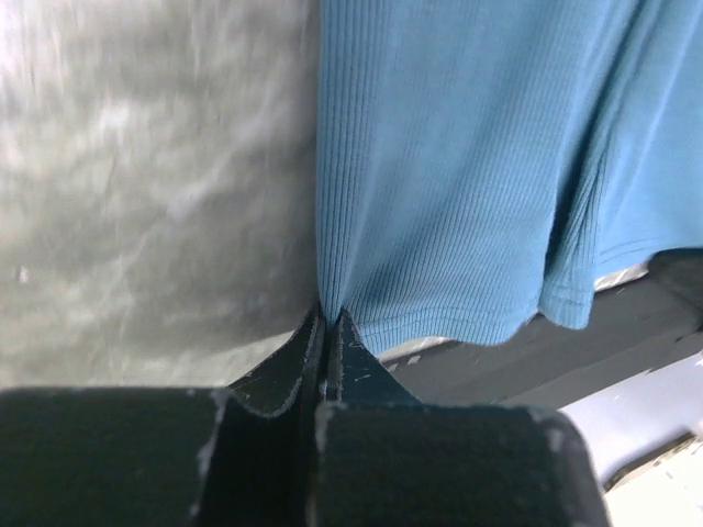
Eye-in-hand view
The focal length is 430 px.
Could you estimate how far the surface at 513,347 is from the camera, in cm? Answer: About 22.4 cm
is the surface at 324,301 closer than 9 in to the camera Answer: Yes
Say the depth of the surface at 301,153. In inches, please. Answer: About 4.4 in
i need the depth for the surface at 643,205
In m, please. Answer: About 0.181 m
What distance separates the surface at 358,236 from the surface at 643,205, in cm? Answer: About 13.4 cm
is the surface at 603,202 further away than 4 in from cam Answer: Yes
